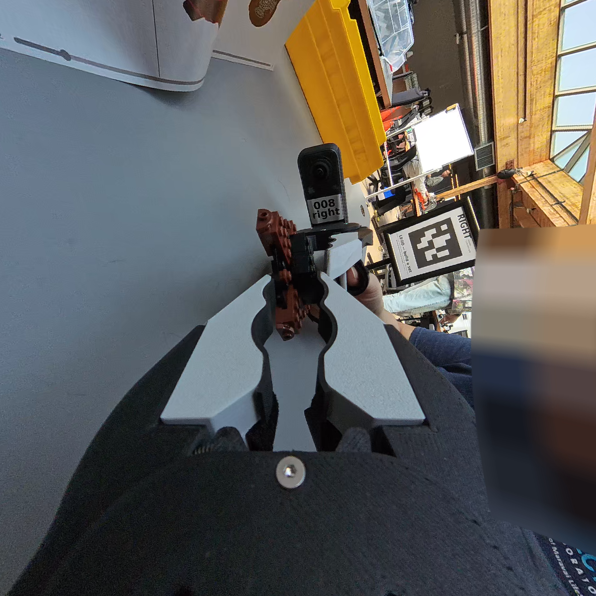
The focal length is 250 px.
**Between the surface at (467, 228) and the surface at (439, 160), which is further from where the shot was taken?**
surface at (439, 160)

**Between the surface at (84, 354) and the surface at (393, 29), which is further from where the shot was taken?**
surface at (393, 29)

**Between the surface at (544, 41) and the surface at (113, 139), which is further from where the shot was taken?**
surface at (544, 41)

